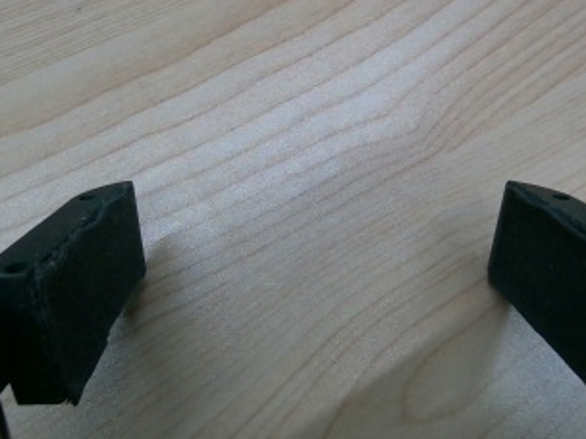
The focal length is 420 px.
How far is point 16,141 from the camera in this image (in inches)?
4.45

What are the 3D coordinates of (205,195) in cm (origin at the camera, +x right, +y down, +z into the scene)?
(-2.3, -0.6, 10.8)

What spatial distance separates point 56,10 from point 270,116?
81 millimetres

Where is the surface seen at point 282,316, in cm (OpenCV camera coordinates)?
(-0.2, 2.3, 9.7)

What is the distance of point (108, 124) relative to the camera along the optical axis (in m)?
0.116

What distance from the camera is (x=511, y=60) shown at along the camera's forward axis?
0.129 metres

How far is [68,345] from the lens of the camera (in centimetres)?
6.6

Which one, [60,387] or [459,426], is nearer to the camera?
[60,387]

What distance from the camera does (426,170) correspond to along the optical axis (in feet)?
0.371

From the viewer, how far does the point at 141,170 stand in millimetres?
111

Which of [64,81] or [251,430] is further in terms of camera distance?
[64,81]

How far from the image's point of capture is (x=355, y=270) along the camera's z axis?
10.2 centimetres

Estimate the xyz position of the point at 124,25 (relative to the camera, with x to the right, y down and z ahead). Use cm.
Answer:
(-5.3, -6.1, 13.1)

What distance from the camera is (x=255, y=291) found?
9.9cm

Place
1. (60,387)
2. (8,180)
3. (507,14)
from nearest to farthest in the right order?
(60,387)
(8,180)
(507,14)

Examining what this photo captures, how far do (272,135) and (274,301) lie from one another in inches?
1.81

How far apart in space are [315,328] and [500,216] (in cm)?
4.7

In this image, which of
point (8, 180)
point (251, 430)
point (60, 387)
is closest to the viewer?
point (60, 387)

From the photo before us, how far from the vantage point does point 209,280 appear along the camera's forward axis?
0.100m

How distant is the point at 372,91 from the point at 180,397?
9.6 centimetres

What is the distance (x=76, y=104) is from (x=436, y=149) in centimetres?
10.3

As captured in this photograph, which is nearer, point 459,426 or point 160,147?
point 459,426
